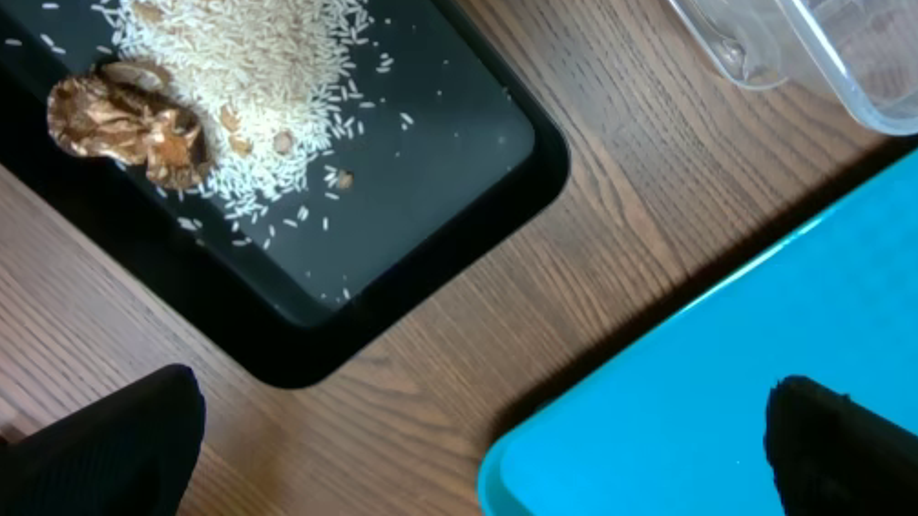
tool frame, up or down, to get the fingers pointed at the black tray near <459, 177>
down
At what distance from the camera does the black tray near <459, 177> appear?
~11.6 inches
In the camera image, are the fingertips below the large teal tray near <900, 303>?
yes
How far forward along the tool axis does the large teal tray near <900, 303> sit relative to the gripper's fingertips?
~7.9 inches
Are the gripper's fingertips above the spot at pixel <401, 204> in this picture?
no
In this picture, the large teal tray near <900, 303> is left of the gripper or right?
right
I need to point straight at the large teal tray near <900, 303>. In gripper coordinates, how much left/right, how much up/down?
right: 9.2 inches; down: 5.2 inches
